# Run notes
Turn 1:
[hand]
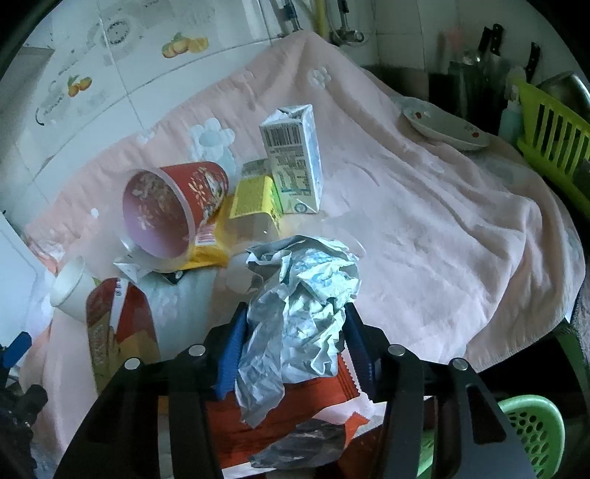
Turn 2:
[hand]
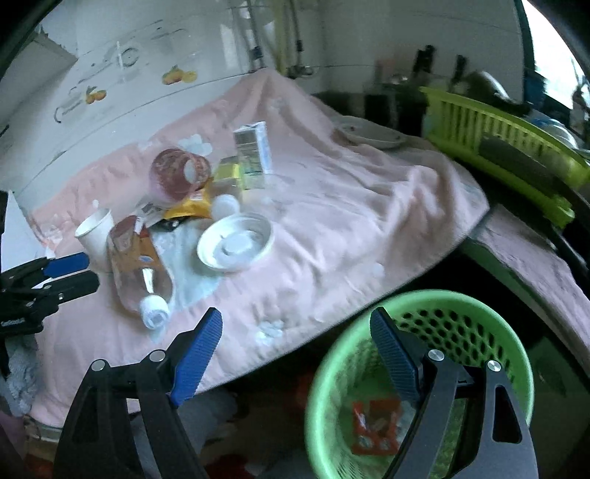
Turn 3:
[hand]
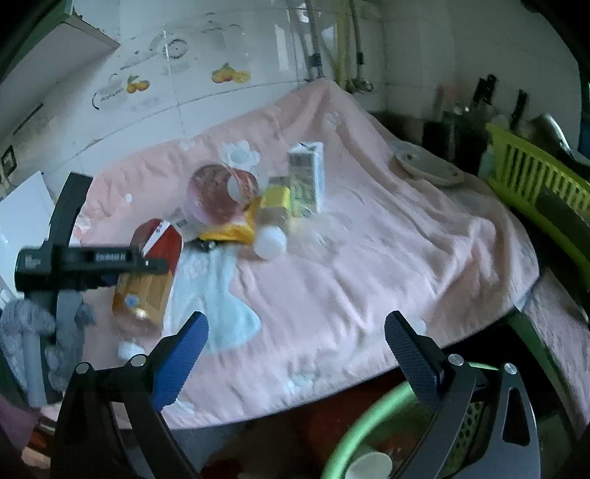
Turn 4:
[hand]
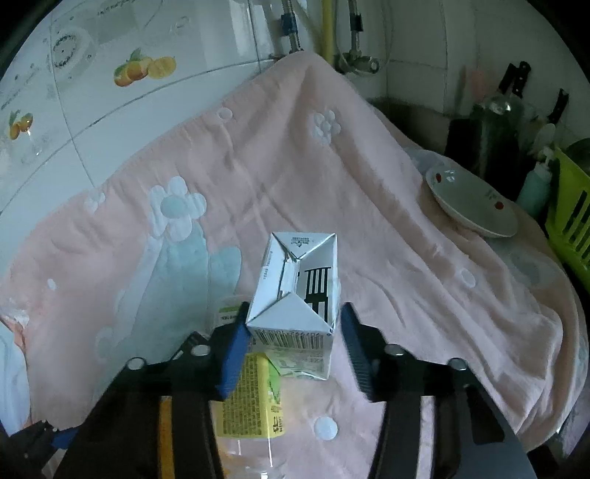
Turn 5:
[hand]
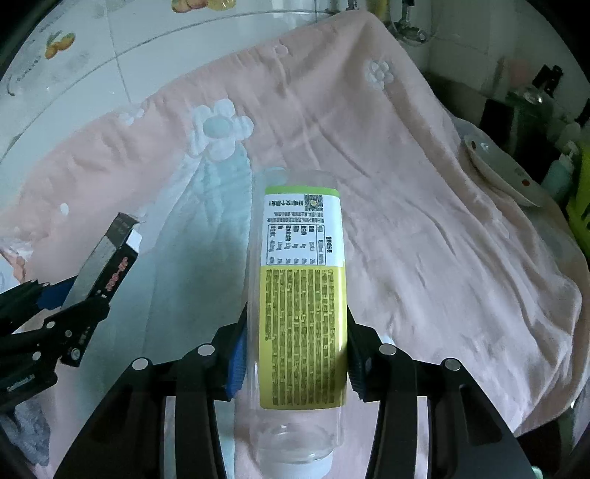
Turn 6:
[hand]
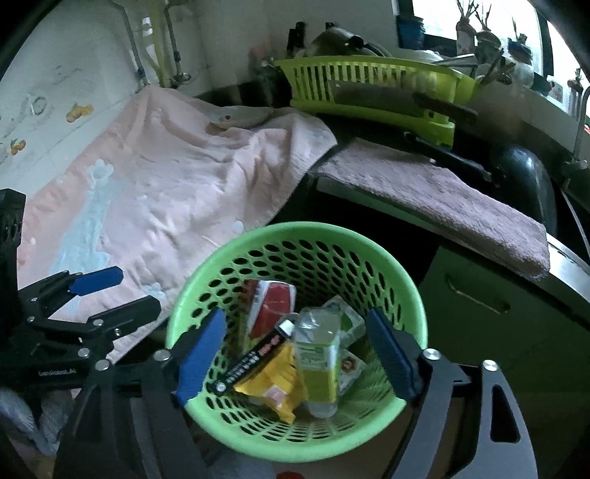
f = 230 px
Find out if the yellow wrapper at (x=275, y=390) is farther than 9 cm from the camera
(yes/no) yes
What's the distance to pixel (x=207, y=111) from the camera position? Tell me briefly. Looks like 60.1 cm.
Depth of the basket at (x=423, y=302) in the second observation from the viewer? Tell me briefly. That's 23.1 cm.
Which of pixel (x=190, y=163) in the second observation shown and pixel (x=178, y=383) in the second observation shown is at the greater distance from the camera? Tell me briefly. Pixel (x=190, y=163) in the second observation shown is more distant.
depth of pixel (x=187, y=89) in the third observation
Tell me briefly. Looks like 40.8 cm.
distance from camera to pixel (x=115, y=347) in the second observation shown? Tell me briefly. 17.9 cm from the camera.
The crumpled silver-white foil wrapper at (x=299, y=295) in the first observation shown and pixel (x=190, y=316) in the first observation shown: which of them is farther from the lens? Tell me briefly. Pixel (x=190, y=316) in the first observation shown lies farther out.
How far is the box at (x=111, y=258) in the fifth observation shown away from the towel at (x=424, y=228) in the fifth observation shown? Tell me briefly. About 26.2 cm apart.
